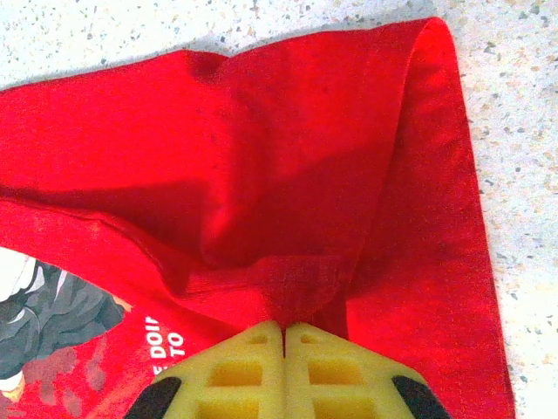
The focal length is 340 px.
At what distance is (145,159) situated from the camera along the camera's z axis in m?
0.17

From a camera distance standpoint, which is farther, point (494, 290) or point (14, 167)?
point (14, 167)

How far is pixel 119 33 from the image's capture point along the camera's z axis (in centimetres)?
17.9

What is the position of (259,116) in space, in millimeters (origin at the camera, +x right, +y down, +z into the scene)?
(-9, -40, 142)

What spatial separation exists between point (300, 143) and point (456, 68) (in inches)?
2.41

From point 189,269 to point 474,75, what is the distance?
0.438 ft

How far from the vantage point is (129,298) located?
166 millimetres

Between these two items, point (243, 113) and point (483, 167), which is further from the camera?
point (243, 113)

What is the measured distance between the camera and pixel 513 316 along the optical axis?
0.381 ft

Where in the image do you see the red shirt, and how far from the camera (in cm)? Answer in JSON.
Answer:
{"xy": [288, 175], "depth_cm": 14.1}

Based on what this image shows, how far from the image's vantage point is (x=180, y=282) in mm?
147

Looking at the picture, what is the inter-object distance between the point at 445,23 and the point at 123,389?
23.4 cm

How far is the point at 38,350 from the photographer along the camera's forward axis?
0.22 metres

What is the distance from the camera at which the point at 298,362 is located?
0.07 m

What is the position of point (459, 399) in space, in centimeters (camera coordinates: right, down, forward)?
(6.4, 6.7, 12.1)

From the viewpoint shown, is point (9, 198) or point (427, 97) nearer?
point (427, 97)

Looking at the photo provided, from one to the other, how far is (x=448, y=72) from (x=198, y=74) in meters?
0.10

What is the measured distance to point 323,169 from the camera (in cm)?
13.6
